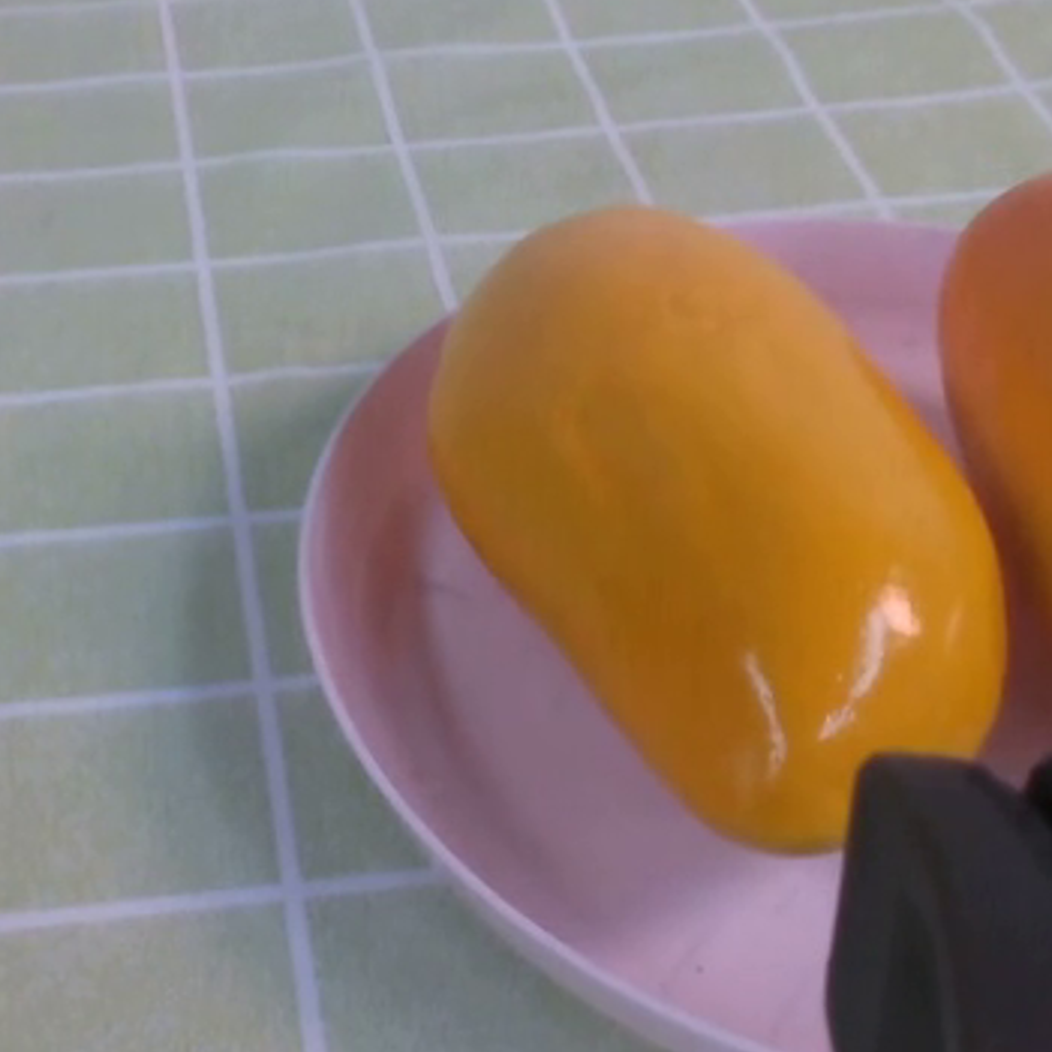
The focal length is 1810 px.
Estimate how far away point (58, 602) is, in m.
0.30
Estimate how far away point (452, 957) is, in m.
0.25
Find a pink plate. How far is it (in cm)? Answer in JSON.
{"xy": [689, 933], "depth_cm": 24.8}
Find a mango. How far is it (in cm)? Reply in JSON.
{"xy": [671, 449], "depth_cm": 24.4}
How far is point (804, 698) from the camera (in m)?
0.22
